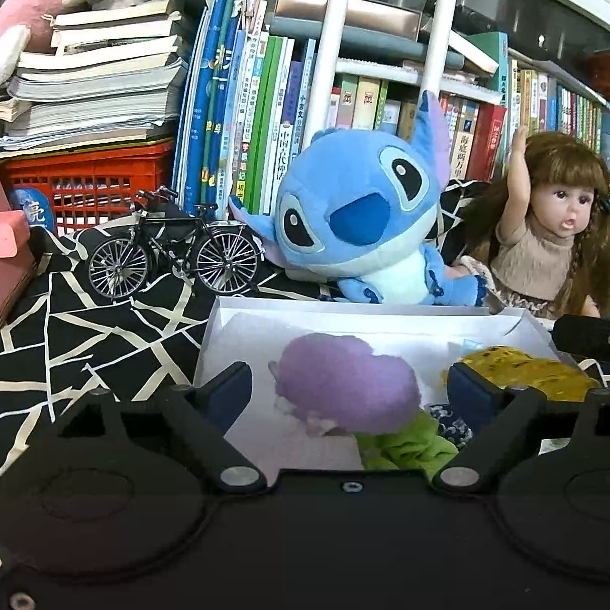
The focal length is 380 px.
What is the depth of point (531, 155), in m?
0.34
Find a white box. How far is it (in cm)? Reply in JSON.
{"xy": [214, 341], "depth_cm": 23.8}
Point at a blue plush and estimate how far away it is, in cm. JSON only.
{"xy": [354, 222], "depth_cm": 28.1}
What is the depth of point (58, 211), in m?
0.32
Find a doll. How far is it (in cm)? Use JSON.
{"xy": [549, 241], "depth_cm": 36.1}
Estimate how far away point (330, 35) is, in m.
0.31
